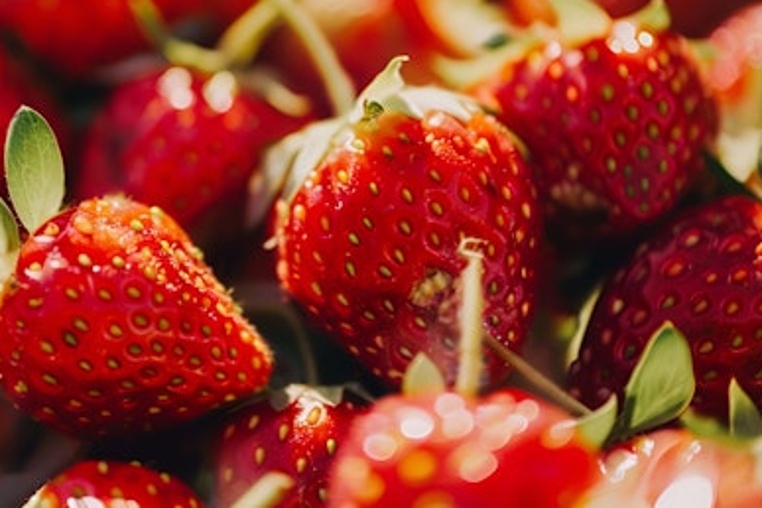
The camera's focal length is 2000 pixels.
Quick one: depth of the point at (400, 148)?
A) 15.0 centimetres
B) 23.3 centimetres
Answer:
B
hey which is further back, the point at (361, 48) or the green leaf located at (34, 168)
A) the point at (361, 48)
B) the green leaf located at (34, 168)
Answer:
A
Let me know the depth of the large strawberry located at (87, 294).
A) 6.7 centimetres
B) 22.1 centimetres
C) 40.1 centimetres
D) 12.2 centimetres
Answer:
B
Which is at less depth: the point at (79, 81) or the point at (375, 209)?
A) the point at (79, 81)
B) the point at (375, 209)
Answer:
B
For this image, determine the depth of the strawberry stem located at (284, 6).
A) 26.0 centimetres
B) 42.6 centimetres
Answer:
A
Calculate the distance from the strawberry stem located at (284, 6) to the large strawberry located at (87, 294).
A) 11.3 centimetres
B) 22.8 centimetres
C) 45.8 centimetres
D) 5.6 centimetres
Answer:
D
